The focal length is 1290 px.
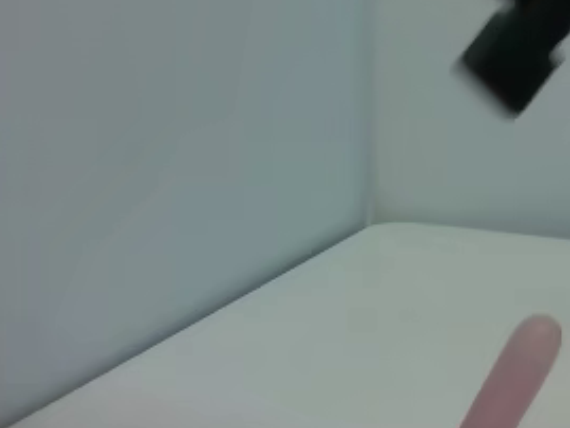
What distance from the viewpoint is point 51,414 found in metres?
0.554

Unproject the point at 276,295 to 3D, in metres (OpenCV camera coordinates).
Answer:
(-0.005, 0.046, 0.719)

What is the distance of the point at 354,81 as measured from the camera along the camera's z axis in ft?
2.752

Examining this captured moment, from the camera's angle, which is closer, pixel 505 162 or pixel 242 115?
pixel 242 115

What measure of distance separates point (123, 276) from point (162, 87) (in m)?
0.093

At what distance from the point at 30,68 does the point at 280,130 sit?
0.237 metres

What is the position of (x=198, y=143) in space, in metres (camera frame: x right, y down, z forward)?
(-0.045, -0.037, 0.662)

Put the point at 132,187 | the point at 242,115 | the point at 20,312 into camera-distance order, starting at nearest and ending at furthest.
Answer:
1. the point at 20,312
2. the point at 132,187
3. the point at 242,115

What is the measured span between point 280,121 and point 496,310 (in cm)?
16.7

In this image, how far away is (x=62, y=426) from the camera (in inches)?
21.29

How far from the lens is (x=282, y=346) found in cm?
63.6

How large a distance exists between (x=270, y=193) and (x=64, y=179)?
0.201 metres

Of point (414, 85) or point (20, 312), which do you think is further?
point (414, 85)

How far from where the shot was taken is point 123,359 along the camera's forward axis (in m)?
0.621

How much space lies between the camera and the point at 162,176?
63.4 cm

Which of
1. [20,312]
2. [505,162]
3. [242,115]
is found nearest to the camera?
[20,312]

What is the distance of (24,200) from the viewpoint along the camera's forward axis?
1.767 ft

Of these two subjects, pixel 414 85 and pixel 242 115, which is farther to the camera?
pixel 414 85

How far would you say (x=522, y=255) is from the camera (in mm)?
795

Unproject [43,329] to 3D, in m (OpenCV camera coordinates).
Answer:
(-0.105, 0.050, 0.560)

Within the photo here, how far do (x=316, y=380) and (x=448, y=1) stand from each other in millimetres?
337

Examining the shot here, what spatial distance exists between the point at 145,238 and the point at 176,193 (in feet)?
0.112

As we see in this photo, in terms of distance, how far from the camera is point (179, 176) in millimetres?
648
